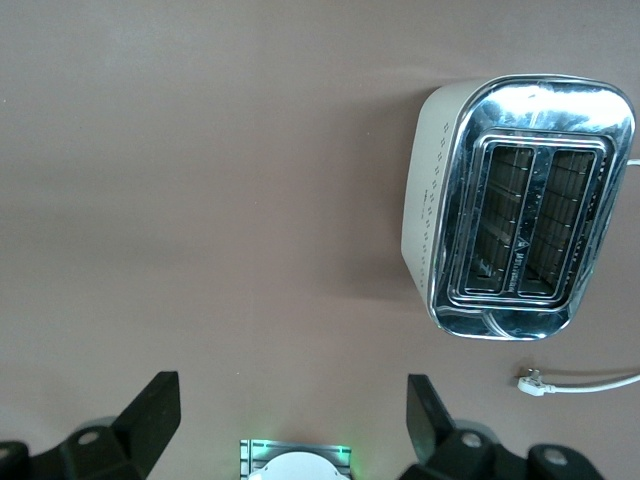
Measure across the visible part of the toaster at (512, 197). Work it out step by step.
Actual size ≈ 24.1 cm
Edges: (488, 338), (534, 75)
Size in pixels = sqrt((534 - 488)^2 + (338 - 75)^2) = 267 px
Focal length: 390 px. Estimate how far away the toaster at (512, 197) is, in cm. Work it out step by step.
Depth = focal length * actual size / size in pixels = 390 * 24.1 / 267 = 35.2 cm
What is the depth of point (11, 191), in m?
0.526
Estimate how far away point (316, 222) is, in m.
0.534
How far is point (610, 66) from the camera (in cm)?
46.1
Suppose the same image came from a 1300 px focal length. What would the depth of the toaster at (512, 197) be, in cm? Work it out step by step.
Depth = focal length * actual size / size in pixels = 1300 * 24.1 / 267 = 117.3 cm
